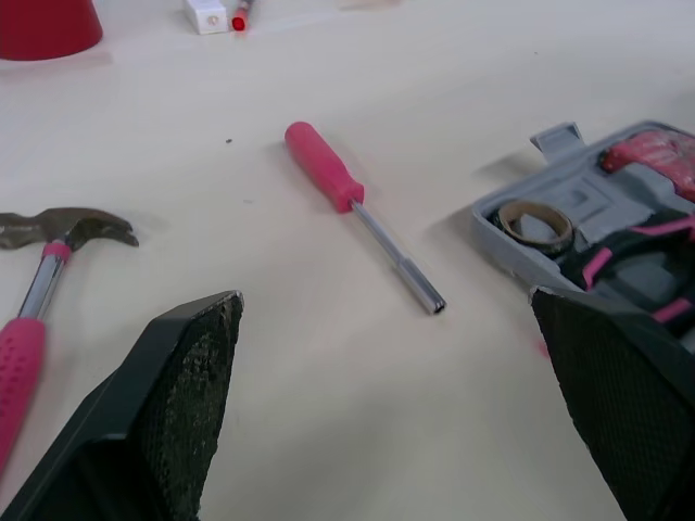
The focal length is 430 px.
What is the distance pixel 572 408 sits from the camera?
87mm

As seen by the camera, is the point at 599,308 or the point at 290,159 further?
the point at 290,159

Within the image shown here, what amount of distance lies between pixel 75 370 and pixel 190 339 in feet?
0.49

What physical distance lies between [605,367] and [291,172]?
0.24m

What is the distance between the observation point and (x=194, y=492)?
0.07 m

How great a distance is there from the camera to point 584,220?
0.808ft

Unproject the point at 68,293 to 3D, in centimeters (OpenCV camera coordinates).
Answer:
(-14.0, 1.7, 21.1)

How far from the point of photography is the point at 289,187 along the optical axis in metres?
0.28

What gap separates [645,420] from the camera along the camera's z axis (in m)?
0.07

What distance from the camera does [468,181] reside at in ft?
0.95

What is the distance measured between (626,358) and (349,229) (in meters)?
0.19

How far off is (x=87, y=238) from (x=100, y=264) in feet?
0.06

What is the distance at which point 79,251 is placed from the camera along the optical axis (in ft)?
0.75

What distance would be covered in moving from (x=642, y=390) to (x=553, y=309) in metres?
0.03

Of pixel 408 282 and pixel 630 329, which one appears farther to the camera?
pixel 408 282

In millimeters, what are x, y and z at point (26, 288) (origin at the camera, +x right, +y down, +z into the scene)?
(-157, 14, 205)

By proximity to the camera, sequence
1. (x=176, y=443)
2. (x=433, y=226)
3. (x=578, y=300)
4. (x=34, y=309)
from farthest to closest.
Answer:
(x=433, y=226), (x=34, y=309), (x=578, y=300), (x=176, y=443)

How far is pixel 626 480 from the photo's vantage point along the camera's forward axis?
7.0 cm

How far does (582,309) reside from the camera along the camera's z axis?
8.2 centimetres

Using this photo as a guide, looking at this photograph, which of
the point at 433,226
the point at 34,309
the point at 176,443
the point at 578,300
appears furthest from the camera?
the point at 433,226

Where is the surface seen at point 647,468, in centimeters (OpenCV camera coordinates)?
(4.5, 3.2, 6.5)

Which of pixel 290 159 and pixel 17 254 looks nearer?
pixel 17 254

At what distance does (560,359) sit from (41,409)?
0.620ft
